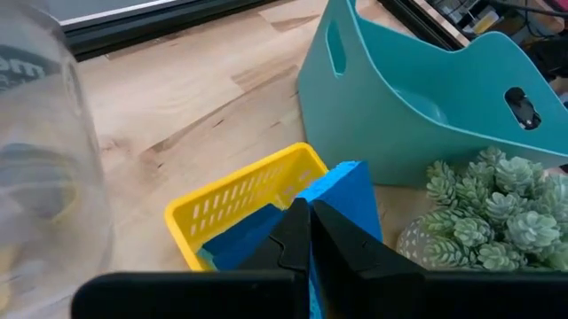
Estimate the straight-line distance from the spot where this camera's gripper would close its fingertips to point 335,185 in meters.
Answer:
0.021

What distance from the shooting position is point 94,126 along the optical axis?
0.689 ft

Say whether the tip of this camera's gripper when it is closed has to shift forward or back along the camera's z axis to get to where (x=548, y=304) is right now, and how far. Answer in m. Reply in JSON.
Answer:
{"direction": "back", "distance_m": 0.074}

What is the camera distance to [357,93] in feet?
0.667

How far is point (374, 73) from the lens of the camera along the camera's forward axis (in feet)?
0.600

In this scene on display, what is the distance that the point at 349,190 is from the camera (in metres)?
0.132

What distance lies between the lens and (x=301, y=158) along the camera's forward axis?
21.3 centimetres

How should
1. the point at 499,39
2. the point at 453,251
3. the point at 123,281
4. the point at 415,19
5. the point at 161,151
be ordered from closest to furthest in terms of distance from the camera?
the point at 123,281 → the point at 453,251 → the point at 161,151 → the point at 499,39 → the point at 415,19

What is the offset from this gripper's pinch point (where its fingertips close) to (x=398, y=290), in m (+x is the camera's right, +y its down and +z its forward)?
(0.006, -0.001, -0.069)

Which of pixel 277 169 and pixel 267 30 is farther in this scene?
pixel 267 30

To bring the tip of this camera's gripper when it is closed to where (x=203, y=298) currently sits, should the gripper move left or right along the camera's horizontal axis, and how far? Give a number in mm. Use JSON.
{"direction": "left", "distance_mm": 20}

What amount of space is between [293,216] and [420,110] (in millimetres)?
384

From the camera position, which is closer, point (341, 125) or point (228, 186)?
point (228, 186)

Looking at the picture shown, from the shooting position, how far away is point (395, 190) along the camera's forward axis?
0.308 m

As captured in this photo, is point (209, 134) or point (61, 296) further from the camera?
point (209, 134)

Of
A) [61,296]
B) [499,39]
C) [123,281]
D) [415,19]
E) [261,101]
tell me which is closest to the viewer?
[123,281]

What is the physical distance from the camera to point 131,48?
255mm

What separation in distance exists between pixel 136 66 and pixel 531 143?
418mm

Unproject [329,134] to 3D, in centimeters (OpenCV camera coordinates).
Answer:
(3.7, -2.4, 24.6)

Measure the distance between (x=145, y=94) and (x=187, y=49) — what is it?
0.239ft

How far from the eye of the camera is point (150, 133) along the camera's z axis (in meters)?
0.226

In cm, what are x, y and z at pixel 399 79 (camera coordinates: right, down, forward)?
(15.3, -11.2, 38.5)

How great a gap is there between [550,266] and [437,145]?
95 mm

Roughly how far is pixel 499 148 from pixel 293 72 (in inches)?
8.47

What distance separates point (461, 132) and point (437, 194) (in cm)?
4.9

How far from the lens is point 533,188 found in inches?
7.25

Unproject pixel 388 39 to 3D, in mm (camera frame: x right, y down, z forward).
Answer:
(120, -145, 336)
